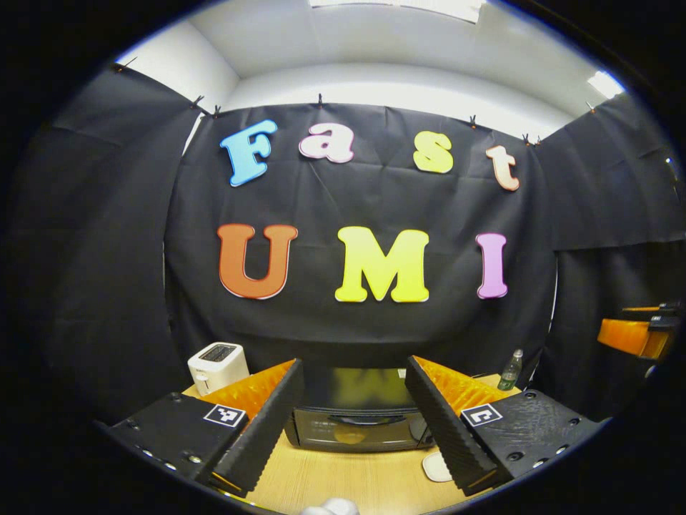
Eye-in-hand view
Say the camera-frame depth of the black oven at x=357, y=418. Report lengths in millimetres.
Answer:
That's 290 millimetres.
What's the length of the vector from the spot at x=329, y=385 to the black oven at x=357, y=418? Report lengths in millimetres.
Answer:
About 127 millimetres.
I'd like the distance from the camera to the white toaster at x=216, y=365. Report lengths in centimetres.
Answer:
Close to 45.4 centimetres.
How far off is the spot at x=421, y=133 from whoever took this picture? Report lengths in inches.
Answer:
It's 32.4 inches away.
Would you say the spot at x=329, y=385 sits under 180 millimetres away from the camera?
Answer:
No
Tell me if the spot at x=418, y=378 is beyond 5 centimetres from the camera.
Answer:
Yes
